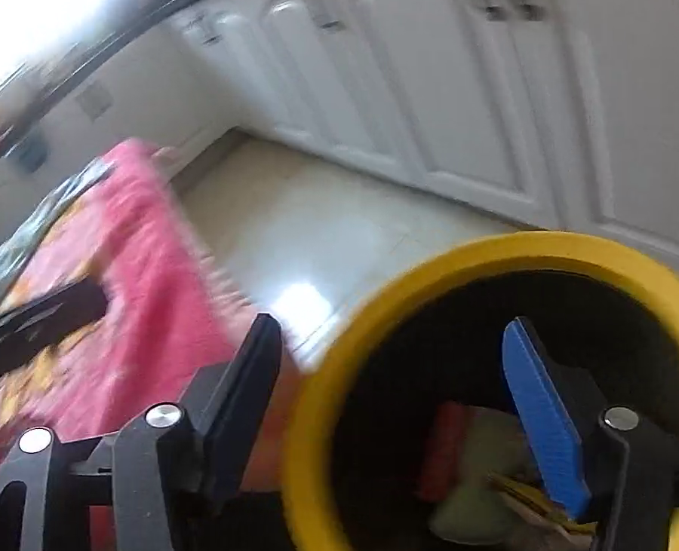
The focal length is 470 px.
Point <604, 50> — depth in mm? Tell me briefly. It's roughly 426 mm from the lens.
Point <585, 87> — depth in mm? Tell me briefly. It's roughly 495 mm from the lens.
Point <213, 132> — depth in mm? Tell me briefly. It's roughly 1926 mm from the lens.
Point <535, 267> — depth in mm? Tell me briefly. It's roughly 303 mm from the lens.
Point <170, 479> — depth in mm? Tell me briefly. It's roughly 76 mm from the lens.
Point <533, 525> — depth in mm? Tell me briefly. It's roughly 347 mm from the lens.
